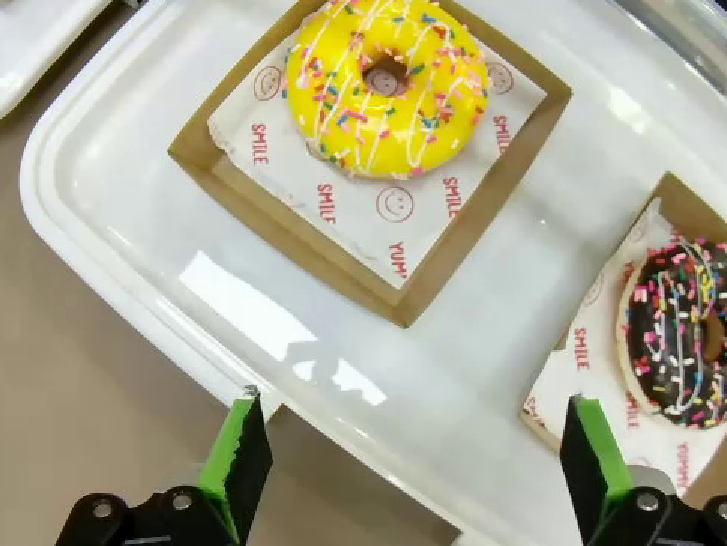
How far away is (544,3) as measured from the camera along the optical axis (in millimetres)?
277

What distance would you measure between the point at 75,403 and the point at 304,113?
178mm

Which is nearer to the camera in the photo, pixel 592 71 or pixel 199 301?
pixel 199 301

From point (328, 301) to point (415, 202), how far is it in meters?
0.062

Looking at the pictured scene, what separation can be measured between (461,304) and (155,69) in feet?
0.625

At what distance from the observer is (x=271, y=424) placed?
24.4 centimetres

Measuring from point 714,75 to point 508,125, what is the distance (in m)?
0.143

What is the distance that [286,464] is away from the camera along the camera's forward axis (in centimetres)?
24.2

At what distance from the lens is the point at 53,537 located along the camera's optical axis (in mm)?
229

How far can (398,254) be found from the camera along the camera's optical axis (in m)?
0.251

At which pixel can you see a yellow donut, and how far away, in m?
[386,81], 0.239 m

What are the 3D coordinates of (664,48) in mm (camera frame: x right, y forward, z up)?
(178, 270, 133)

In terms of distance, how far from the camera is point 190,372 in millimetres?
218

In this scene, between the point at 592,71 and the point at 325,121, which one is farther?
the point at 592,71

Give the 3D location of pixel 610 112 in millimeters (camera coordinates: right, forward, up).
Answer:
(136, 270, 89)

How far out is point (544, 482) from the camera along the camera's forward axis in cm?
23.8

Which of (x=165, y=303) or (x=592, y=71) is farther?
(x=592, y=71)

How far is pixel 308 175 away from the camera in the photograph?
0.829 ft
